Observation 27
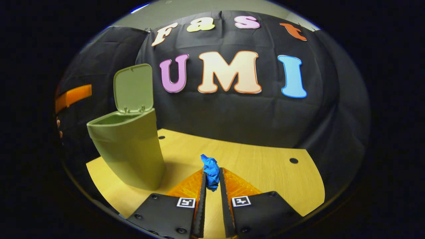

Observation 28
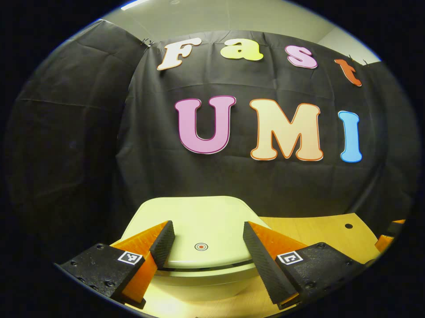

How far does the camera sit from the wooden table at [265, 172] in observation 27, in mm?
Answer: 364 mm or so.
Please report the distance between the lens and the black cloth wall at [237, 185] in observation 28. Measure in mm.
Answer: Estimated at 646 mm.
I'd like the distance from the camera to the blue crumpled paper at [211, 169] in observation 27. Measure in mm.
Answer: Roughly 131 mm from the viewpoint.
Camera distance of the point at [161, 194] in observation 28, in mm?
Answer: The depth is 821 mm.
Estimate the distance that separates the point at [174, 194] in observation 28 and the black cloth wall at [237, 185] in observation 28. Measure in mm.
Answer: Just about 378 mm.
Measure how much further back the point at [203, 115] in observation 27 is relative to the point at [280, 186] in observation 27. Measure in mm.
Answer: Approximately 376 mm.
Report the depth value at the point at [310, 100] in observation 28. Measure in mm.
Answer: That's 487 mm.
